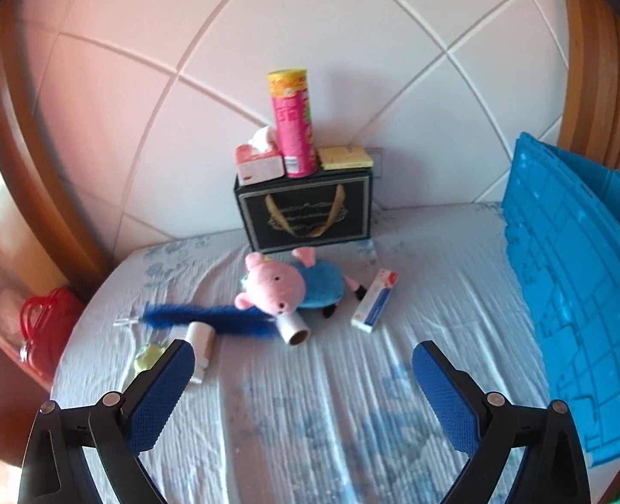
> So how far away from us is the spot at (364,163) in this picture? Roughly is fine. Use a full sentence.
The distance from the camera to the spot at (364,163) is 0.51 meters.
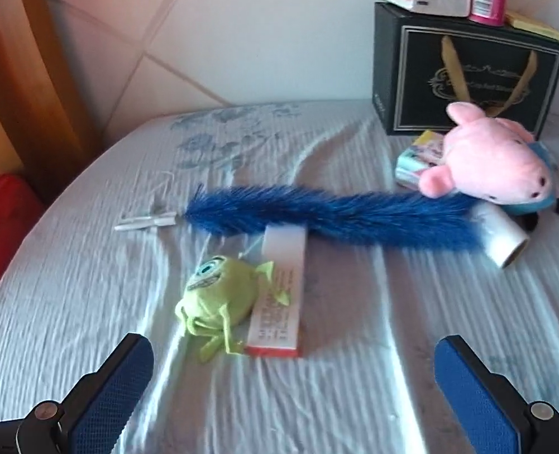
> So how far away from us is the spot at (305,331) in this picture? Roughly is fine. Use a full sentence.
The distance from the camera to the spot at (305,331) is 0.29 meters.
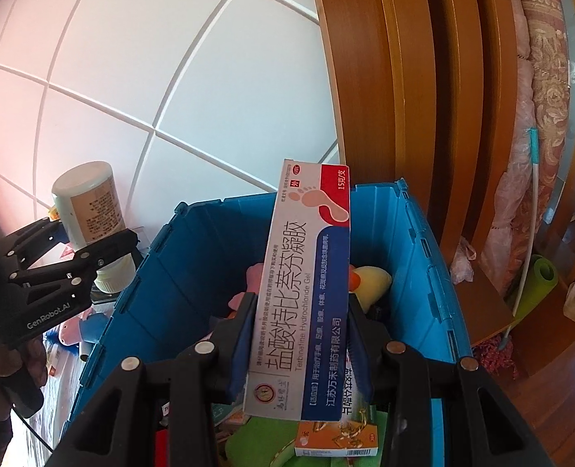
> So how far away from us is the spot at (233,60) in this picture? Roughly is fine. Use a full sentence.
The distance from the camera to the spot at (233,60) is 0.46 meters.
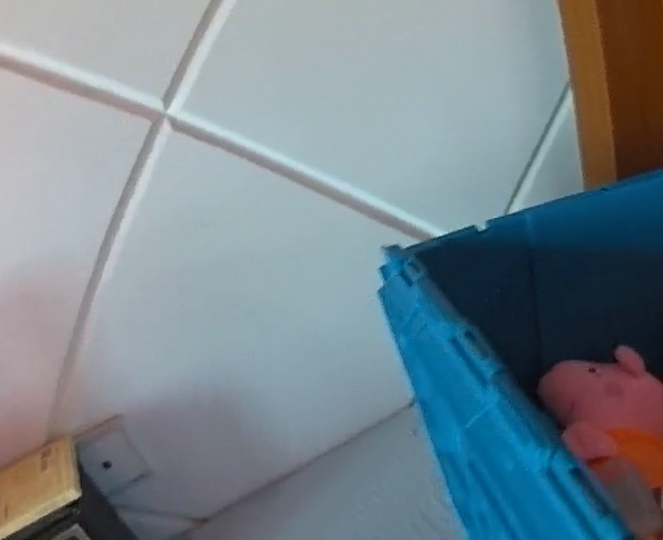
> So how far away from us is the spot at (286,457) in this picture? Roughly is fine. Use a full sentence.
The distance from the camera to the spot at (286,457) is 0.71 meters.
